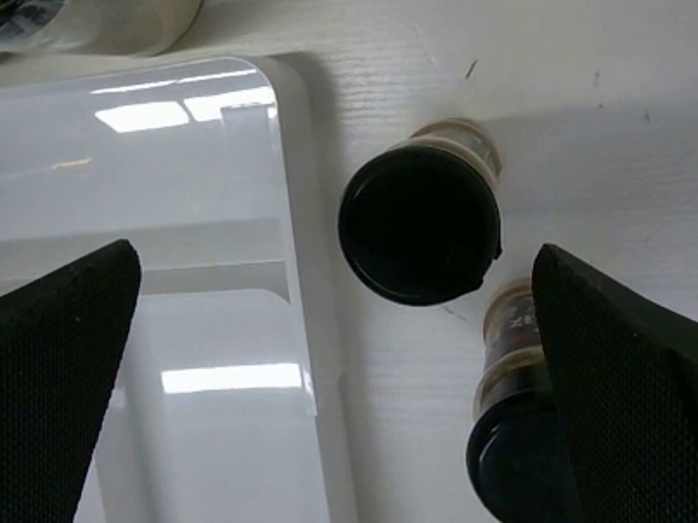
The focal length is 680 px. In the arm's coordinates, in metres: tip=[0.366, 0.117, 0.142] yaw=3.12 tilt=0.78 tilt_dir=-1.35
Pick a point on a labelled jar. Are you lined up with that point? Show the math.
Labelled jar: at (420, 225)
Spot straight below the gripper: (360, 233)
Offset right in the image ~ 0.015 m
Offset up in the image ~ 0.002 m
Image right, in the arm's axes = (cos(yaw), sin(yaw)) = (cos(3.12), sin(3.12)) = (-1.000, 0.022)
Image up, in the arm's axes = (-sin(yaw), cos(yaw)) = (-0.022, -1.000)
Move = offset right * image right + offset up * image up = 0.015 * (-1.000, 0.022) + 0.002 * (-0.022, -1.000) = (-0.015, -0.002) m
New position = tip + move = (0.366, 0.117) + (-0.015, -0.002) = (0.351, 0.115) m
Distance to move = sqrt((-0.015)**2 + (-0.002)**2) = 0.015 m
Lined up (within 0.02 m)? 0.015 < 0.02, so yes
